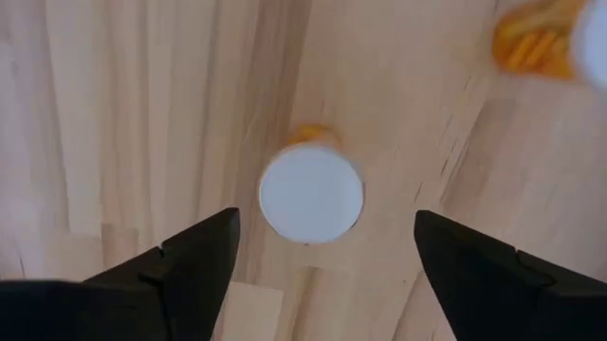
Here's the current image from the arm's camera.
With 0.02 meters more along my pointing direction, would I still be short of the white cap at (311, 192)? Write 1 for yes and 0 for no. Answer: 1
